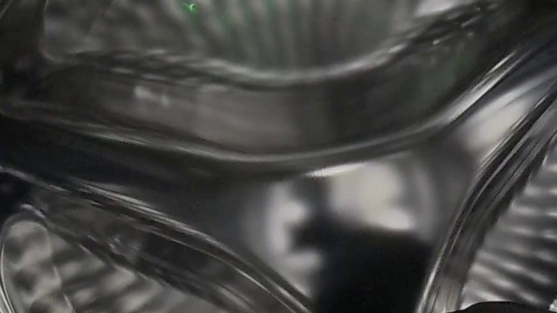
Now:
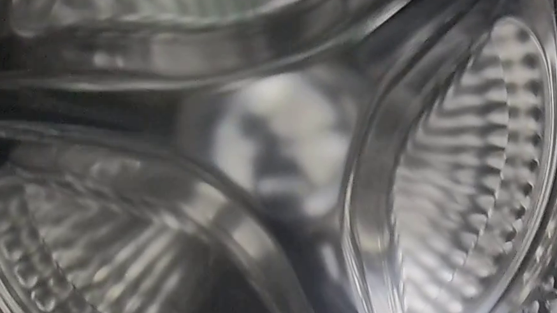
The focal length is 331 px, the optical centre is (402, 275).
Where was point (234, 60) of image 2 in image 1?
[299, 138]
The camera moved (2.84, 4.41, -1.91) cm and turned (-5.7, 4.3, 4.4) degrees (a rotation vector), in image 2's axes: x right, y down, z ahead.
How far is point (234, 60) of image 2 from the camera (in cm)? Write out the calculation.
Same point in image 1: (299, 138)
Lens distortion: too large to triangulate
Estimated depth ≈ 14.3 cm
